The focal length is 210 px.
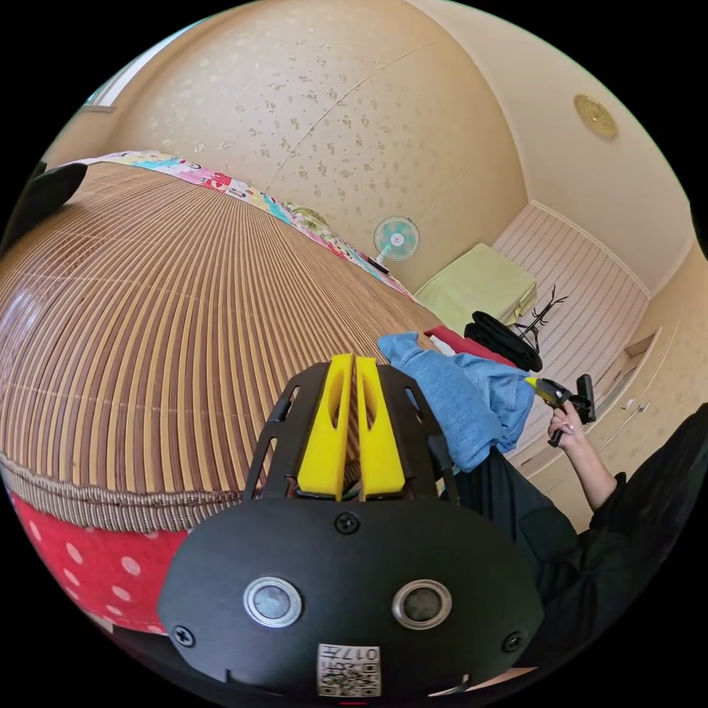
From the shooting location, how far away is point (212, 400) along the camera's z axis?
9.6cm

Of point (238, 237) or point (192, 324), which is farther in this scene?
point (238, 237)

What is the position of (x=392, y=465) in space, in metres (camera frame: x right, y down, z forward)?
(0.012, 0.036, 0.068)

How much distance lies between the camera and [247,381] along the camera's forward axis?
0.403ft

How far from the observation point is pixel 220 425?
91 millimetres

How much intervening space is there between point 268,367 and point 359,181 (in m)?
1.577

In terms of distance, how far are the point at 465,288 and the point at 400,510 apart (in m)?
2.223

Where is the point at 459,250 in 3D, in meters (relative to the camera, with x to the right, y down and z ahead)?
(1.071, -1.175, 1.851)

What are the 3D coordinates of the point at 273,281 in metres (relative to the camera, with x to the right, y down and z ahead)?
(-0.111, -0.108, 0.253)

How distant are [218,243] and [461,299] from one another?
2085mm

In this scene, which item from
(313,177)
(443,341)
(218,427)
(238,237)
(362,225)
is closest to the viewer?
(218,427)

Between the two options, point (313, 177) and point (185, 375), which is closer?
point (185, 375)

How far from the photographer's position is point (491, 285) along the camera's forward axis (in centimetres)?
169.4

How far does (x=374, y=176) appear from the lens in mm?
1108

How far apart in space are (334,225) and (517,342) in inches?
53.68

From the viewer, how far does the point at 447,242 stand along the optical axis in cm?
173.4

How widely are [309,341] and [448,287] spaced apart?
2133 millimetres

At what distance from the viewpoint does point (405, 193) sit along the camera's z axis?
4.161 feet

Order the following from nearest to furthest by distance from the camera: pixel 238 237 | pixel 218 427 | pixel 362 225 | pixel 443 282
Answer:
pixel 218 427, pixel 238 237, pixel 362 225, pixel 443 282

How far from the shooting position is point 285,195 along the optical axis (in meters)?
1.019

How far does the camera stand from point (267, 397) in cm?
12.5

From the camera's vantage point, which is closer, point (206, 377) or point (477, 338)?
point (206, 377)

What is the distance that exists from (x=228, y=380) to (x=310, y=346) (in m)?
0.099
